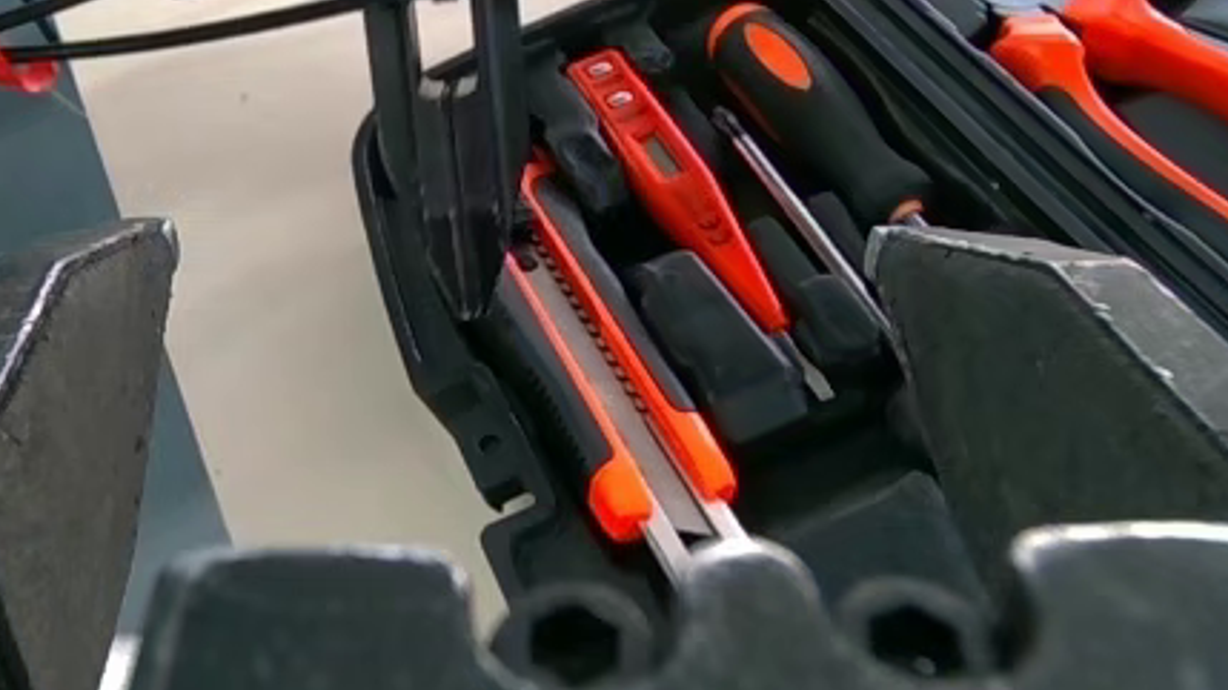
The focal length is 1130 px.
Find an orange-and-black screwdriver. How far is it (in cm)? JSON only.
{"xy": [797, 98], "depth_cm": 27.4}
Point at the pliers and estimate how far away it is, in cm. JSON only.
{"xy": [1066, 35], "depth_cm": 25.7}
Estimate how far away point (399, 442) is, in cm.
25.7
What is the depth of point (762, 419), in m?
0.23
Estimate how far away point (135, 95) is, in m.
0.37
